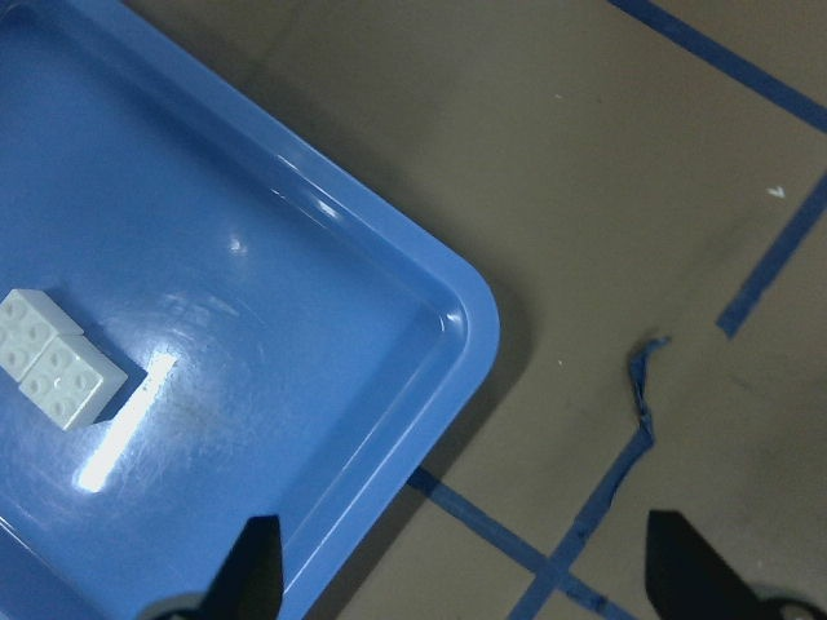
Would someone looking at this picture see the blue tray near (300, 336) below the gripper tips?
No.
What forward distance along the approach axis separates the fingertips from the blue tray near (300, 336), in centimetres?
13.3cm.
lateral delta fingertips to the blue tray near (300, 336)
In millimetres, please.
Left: 68mm.
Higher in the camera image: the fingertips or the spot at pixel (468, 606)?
The fingertips.
